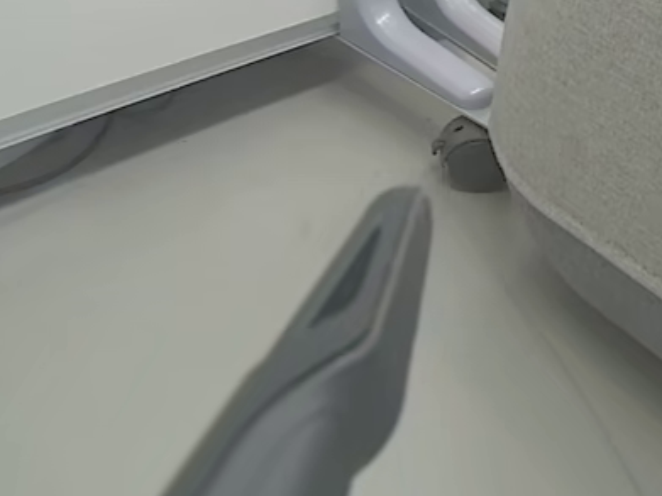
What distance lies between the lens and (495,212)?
0.635m

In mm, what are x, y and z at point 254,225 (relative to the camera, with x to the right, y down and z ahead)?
(-49, -16, 634)

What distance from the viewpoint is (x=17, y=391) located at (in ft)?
1.788

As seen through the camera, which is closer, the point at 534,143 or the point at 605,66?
the point at 605,66

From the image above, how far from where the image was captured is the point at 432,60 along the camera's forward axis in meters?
0.666

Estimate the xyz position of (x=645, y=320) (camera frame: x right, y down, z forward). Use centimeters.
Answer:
(17.1, 4.4, 44.1)

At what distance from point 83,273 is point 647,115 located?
388 mm

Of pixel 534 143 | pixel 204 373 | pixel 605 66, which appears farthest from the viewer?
pixel 204 373

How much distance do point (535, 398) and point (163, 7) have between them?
1.185 feet

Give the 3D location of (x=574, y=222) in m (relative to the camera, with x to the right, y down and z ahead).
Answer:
(0.130, -0.012, 0.441)

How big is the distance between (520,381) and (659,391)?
0.294 ft

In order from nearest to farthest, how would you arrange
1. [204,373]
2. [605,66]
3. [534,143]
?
[605,66], [534,143], [204,373]

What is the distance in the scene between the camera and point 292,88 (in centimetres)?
75.9

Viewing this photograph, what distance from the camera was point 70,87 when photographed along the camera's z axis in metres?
0.605

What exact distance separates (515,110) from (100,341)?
0.937ft

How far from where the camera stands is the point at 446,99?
641 mm

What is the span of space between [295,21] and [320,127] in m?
0.089

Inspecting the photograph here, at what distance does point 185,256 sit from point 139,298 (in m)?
0.044

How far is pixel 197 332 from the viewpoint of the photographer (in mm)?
569

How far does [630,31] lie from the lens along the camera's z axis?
1.164 feet

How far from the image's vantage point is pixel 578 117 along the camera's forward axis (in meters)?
0.406
